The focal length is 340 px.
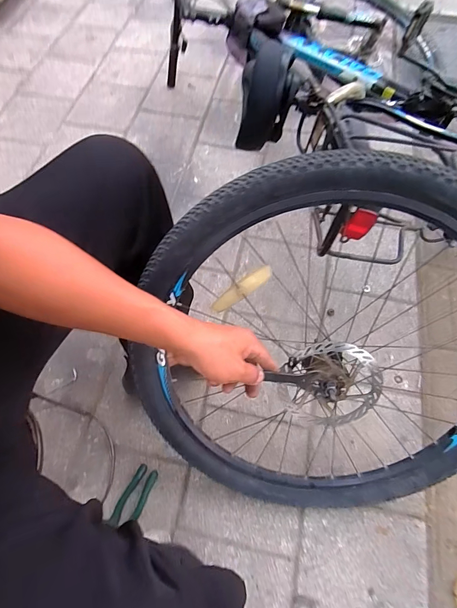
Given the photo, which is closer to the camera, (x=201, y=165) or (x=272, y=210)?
(x=272, y=210)

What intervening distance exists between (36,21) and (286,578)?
2277 millimetres

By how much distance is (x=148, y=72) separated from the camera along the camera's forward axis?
4.390ft

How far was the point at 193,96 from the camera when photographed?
4.225ft

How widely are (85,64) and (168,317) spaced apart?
1442mm

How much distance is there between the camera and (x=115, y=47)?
4.541 feet

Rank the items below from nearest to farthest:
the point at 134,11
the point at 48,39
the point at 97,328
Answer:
the point at 97,328
the point at 48,39
the point at 134,11

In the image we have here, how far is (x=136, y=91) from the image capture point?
1309 millimetres

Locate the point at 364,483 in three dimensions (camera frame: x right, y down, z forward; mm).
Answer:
(259, 343, 649)

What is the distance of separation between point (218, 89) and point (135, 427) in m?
1.247

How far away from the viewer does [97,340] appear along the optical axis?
85.4cm

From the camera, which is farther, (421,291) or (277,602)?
(421,291)

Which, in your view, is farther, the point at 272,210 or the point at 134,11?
the point at 134,11

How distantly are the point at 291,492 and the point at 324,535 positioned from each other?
0.384 ft

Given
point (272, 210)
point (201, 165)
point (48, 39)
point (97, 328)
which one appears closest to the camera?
point (97, 328)

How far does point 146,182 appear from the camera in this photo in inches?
20.02

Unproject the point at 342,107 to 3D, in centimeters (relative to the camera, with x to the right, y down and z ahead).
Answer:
(24.2, -41.8, 72.2)

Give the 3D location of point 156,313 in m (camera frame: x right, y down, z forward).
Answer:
(-0.081, 0.010, 0.384)

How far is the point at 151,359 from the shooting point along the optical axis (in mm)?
577

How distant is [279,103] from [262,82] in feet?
0.168

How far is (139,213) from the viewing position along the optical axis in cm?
53.1

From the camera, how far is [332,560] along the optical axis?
659mm

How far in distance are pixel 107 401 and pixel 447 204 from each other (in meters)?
0.753
